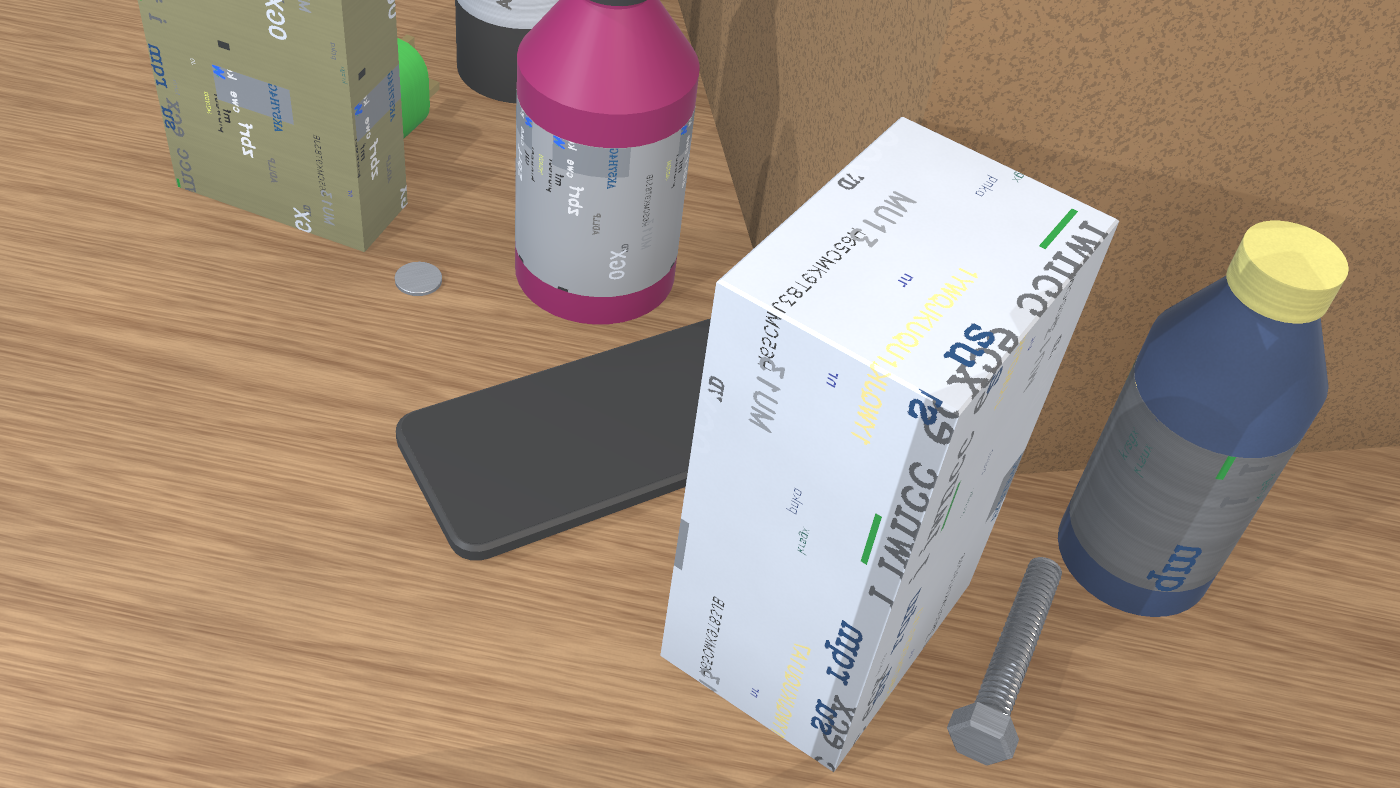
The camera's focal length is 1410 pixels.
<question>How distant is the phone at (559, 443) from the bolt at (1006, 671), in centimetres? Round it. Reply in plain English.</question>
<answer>Just about 17 centimetres.</answer>
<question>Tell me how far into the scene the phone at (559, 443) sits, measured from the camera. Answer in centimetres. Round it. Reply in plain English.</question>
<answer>I'd estimate 50 centimetres.</answer>
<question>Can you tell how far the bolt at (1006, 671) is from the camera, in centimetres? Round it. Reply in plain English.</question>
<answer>The camera is 45 centimetres from the bolt at (1006, 671).</answer>
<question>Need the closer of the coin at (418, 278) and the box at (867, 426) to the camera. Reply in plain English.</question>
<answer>The box is closer to the camera.</answer>
